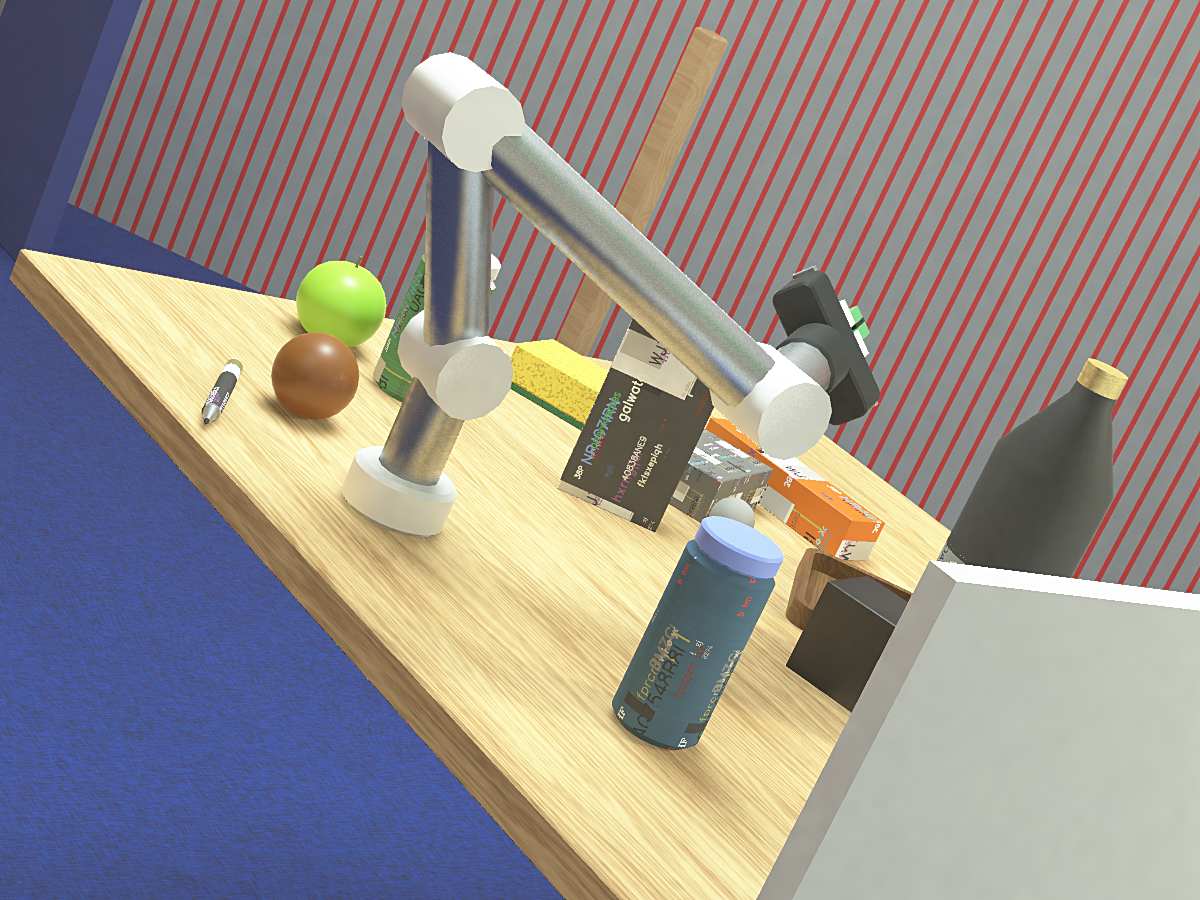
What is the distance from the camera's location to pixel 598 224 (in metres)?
1.546

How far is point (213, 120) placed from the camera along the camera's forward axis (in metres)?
4.451

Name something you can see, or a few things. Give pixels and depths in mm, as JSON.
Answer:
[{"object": "jar", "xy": [697, 633], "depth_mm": 1453}]

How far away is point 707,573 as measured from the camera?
1.445 metres

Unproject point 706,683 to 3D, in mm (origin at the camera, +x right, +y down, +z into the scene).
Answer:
(67, 148, 1467)

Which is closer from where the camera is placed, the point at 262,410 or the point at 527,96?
the point at 262,410

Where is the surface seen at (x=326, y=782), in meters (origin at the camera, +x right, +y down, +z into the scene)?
(-0.332, 0.404, 2.810)

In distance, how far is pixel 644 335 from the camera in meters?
1.828

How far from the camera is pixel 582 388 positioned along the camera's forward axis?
2.037 meters

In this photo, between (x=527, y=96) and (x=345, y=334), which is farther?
(x=527, y=96)

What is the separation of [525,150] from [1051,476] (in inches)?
16.33

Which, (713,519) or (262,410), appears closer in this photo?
(713,519)

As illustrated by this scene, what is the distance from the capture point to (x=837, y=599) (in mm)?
1690

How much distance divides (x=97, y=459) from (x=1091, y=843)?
92.63 inches

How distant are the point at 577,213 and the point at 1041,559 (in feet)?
1.288

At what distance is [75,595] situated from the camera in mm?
2988

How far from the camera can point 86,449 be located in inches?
135.59

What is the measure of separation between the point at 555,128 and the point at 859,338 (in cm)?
265.5
